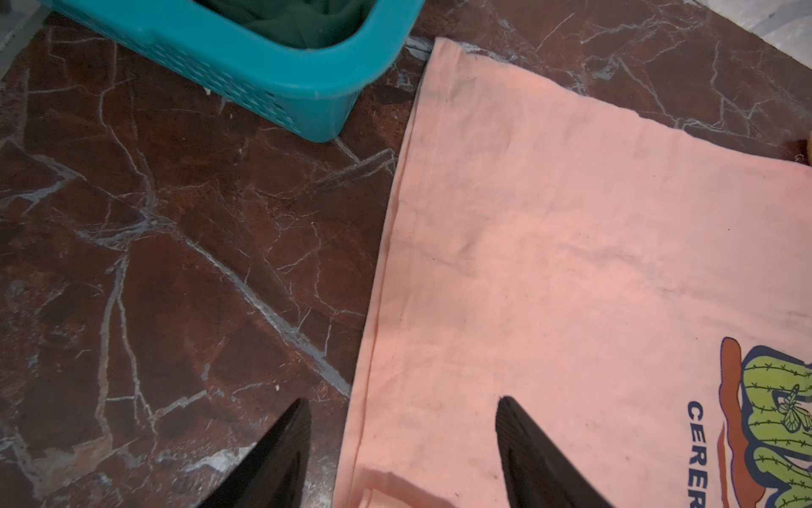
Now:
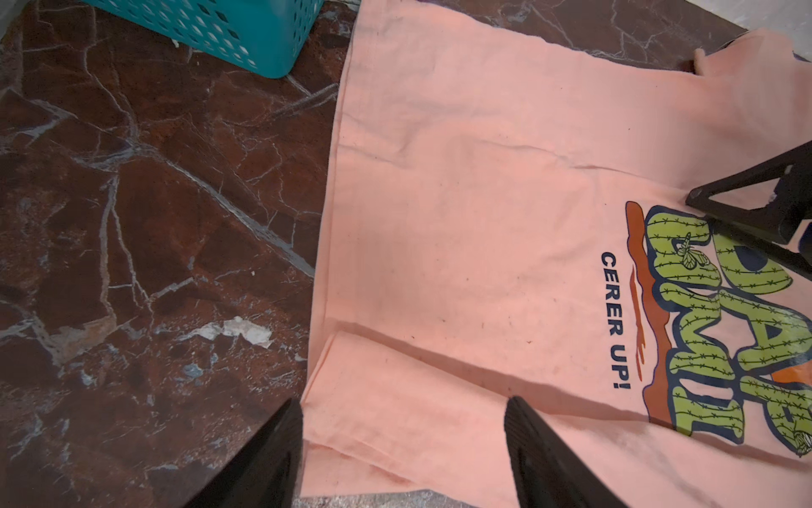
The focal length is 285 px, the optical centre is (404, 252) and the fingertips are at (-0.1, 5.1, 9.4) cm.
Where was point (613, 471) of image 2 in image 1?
out of view
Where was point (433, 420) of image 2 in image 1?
out of view
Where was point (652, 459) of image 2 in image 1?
out of view
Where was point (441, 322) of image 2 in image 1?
[492, 479]
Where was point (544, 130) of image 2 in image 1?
[631, 230]
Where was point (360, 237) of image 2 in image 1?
[406, 360]
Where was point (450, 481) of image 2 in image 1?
out of view
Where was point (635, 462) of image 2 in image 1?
out of view
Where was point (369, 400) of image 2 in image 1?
out of view
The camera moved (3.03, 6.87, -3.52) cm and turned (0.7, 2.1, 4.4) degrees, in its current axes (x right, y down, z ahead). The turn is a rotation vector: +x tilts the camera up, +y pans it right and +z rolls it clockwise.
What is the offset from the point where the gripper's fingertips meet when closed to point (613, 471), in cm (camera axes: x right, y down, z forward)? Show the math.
Match in image 1: out of view, so can't triangulate
Depth by eye: about 19.9 cm
Right of the camera: about 14.7 cm
Down from the camera: about 14.3 cm
Offset = (right, down, depth) - fingertips = (14.7, 14.3, 19.9) - (-0.1, 5.1, 9.4) = (14.8, 9.2, 10.5) cm
Is that point where the fingertips would close? no
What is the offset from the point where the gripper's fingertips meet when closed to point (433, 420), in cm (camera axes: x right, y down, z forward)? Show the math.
Match in image 1: out of view, so can't triangulate
Depth by eye: about 18.6 cm
Right of the camera: about 1.9 cm
Down from the camera: about 10.2 cm
Offset = (right, down, depth) - fingertips = (1.9, 10.2, 18.6) - (-0.1, 5.1, 9.4) = (2.0, 5.1, 9.2) cm
Is that point where the fingertips would close? no
